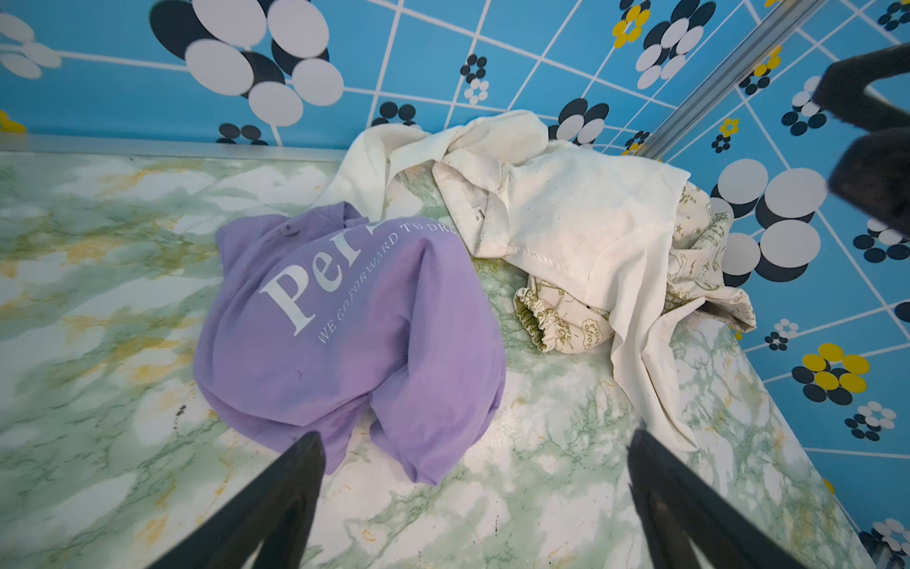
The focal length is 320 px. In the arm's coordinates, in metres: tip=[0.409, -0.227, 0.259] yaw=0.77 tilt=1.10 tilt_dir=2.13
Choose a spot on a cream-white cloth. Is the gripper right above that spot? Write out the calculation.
Cream-white cloth: pixel (581, 217)
Spot straight below the gripper: (364, 479)
Error right in the picture ≈ 0.212 m
Error up in the picture ≈ 0.268 m
Picture right, in the arm's axes = (cos(yaw), sin(yaw)) = (cos(0.77), sin(0.77)) = (0.718, 0.696)
Picture up, in the arm's axes = (-sin(yaw), cos(yaw)) = (-0.696, 0.718)
Move = error right × picture right + error up × picture up = 0.212 × (0.718, 0.696) + 0.268 × (-0.696, 0.718) = (-0.034, 0.340) m
Target = tip + move = (0.409, -0.227) + (-0.034, 0.340) = (0.375, 0.113) m
Distance to move = √((-0.034)² + 0.340²) = 0.342 m
Lined up (within 0.02 m)? 0.342 ≥ 0.02, so no
